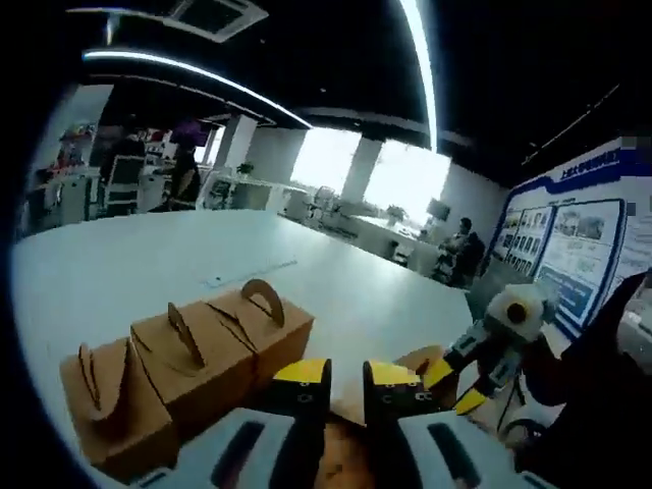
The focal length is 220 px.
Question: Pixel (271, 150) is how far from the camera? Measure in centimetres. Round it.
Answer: That's 492 cm.

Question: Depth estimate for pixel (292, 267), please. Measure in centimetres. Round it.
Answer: 58 cm from the camera.

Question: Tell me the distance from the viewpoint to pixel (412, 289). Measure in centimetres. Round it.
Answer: Looks like 70 cm.

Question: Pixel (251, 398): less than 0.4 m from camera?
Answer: yes

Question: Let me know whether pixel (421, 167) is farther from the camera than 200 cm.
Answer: yes

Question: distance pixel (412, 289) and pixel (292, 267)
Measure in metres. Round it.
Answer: I'd say 0.40 m.

